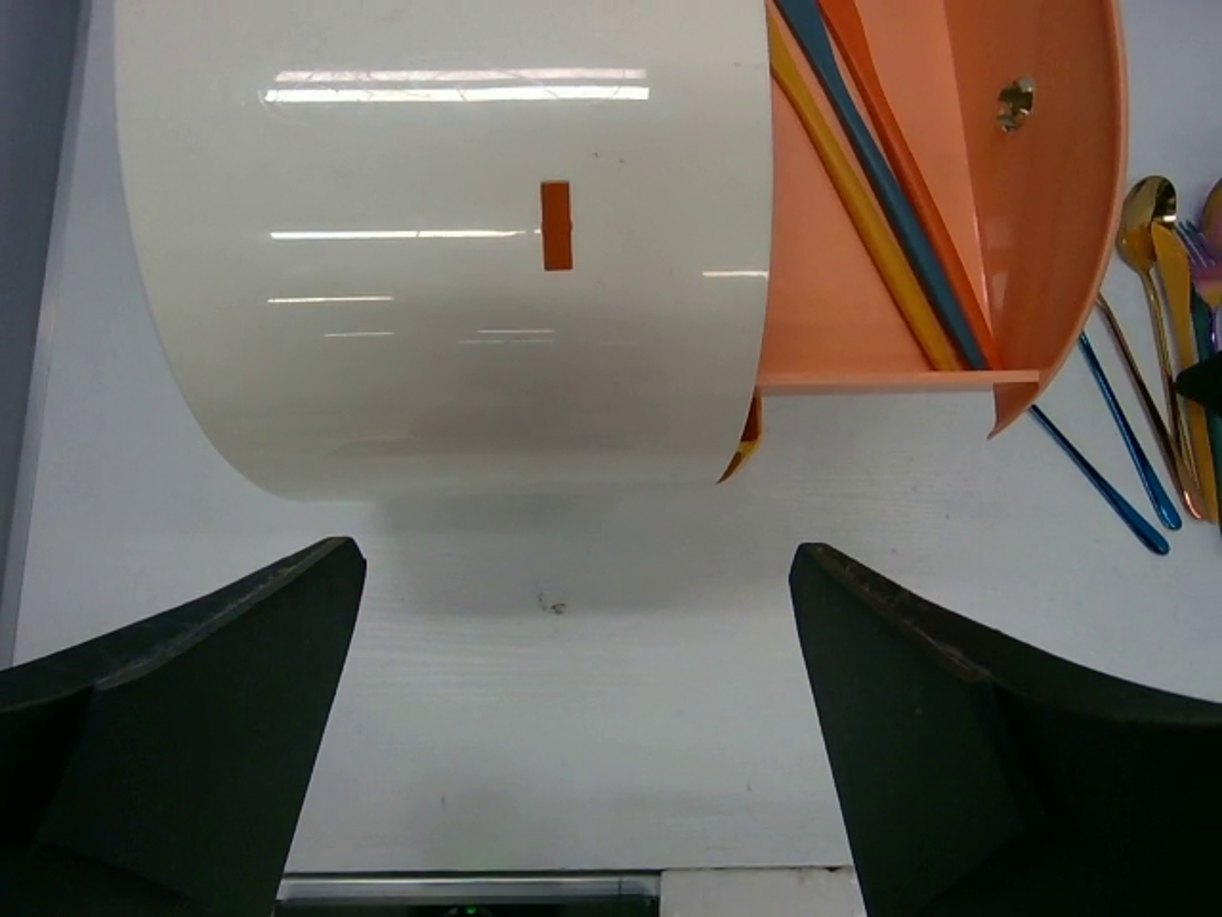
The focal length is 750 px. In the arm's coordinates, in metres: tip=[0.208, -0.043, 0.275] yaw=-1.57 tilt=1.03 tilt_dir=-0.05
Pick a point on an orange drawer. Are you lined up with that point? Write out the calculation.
Orange drawer: at (1028, 199)
Going straight down, the gripper lands at: (550, 572)
Gap right in the image ~ 0.151 m
Gap up in the image ~ 0.119 m
Image right, in the arm's axes = (cos(yaw), sin(yaw)) = (cos(-1.57), sin(-1.57)) = (0.001, -1.000)
Image up, in the arm's axes = (-sin(yaw), cos(yaw)) = (1.000, 0.001)
Move = gap right * image right + gap up * image up = 0.151 * (0.001, -1.000) + 0.119 * (1.000, 0.001) = (0.119, -0.151) m
New position = tip + move = (0.208, -0.043) + (0.119, -0.151) = (0.327, -0.194) m
Distance to move = sqrt(0.119**2 + (-0.151)**2) = 0.192 m
Lined up (within 0.02 m)? 0.192 >= 0.02, so no
